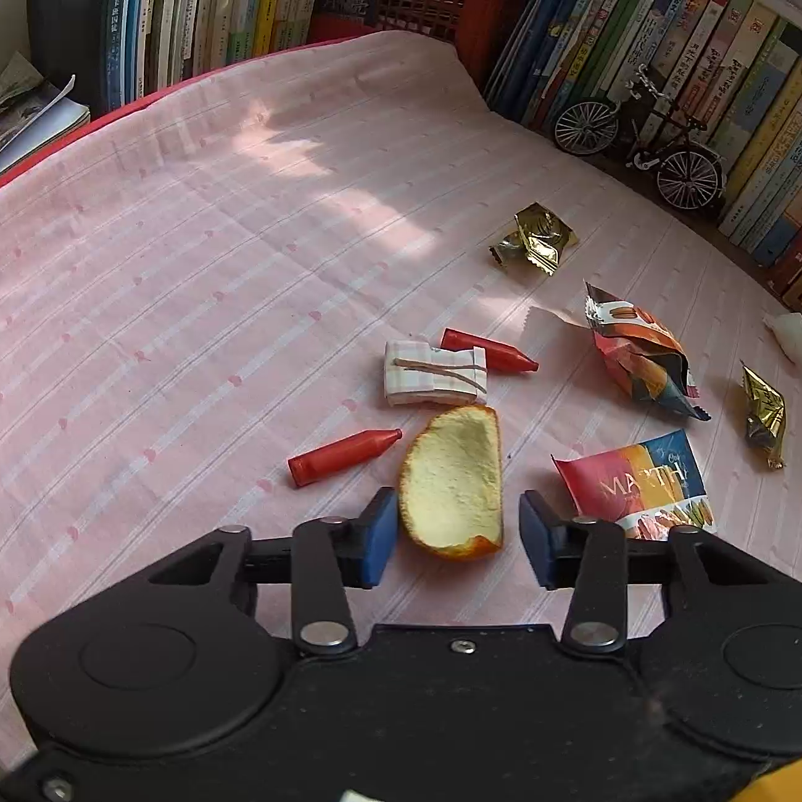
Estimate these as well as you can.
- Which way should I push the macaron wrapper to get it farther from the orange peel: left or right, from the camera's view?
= right
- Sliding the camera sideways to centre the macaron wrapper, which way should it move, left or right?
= right
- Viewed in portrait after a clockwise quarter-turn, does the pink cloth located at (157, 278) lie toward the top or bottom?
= top
